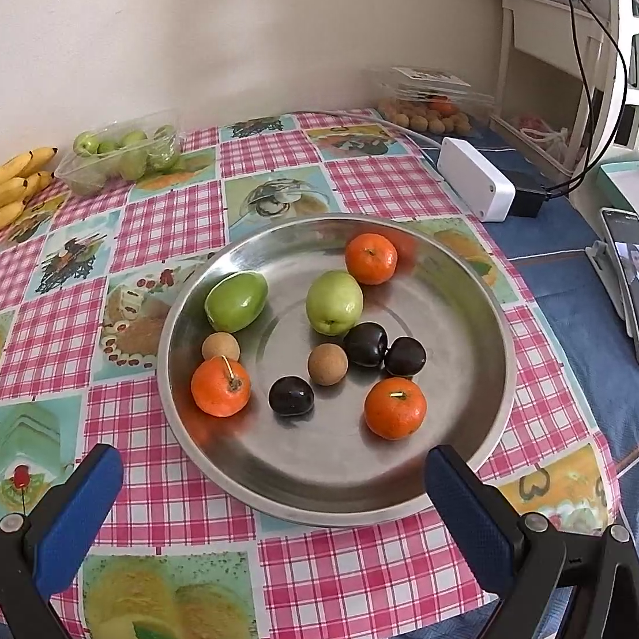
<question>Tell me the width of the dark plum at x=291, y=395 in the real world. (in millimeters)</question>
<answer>Around 28 mm</answer>
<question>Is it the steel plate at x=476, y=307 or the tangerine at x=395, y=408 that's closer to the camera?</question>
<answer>The tangerine</answer>
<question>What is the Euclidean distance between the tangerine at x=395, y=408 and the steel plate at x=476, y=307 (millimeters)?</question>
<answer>Around 105 mm</answer>
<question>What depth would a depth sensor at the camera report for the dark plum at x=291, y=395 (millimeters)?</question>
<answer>Around 208 mm</answer>
